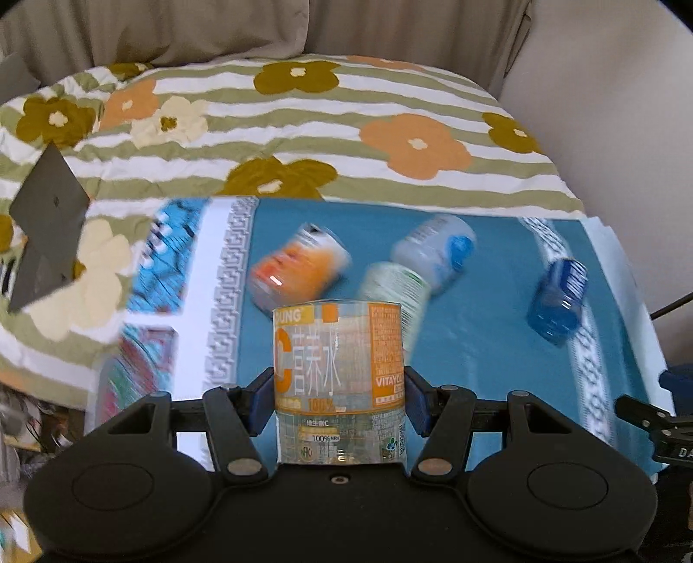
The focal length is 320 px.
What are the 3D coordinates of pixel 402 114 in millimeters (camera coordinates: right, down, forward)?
(172, -522, 788)

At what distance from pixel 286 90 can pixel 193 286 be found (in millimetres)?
761

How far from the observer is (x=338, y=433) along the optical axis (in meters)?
0.110

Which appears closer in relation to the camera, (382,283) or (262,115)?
(382,283)

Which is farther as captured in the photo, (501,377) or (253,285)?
(501,377)

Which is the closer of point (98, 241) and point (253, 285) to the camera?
point (253, 285)

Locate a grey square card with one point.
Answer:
(48, 216)

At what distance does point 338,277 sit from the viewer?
0.309m

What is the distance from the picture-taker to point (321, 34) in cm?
94.7

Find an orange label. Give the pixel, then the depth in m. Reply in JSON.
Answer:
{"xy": [339, 368], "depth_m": 0.114}

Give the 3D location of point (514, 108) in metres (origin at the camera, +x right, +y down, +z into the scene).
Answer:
(0.730, -0.812, 1.037)

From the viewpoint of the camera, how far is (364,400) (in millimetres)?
113

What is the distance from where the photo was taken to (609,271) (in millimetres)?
386

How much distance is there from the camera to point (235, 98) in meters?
0.771

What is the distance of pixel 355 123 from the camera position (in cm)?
74.9

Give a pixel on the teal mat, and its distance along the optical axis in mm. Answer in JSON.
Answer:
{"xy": [477, 346], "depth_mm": 320}

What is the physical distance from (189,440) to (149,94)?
3.491ft

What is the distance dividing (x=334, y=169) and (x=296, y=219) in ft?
1.177

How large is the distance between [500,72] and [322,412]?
152.4 cm

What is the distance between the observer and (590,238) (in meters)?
0.424
